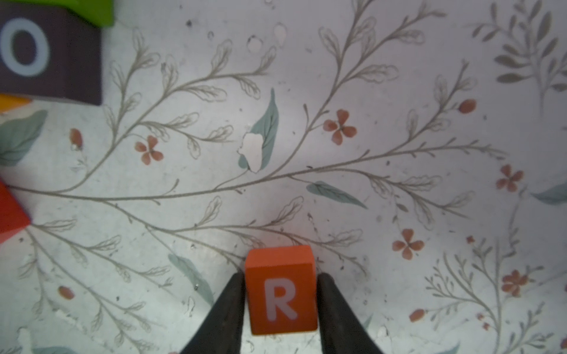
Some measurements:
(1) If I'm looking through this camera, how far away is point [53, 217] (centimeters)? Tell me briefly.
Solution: Point [53, 217] has a depth from the camera of 9.5 cm.
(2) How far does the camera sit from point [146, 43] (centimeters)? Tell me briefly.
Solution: The range from the camera to point [146, 43] is 8.7 cm.
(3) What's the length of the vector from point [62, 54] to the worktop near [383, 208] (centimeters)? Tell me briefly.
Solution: The distance separating point [62, 54] and the worktop near [383, 208] is roughly 14.4 cm.
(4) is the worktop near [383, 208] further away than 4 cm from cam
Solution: yes
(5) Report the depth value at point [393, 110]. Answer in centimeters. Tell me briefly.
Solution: Along the camera's viewing axis, point [393, 110] is 9.0 cm out.
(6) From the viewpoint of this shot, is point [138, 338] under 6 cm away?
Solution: no
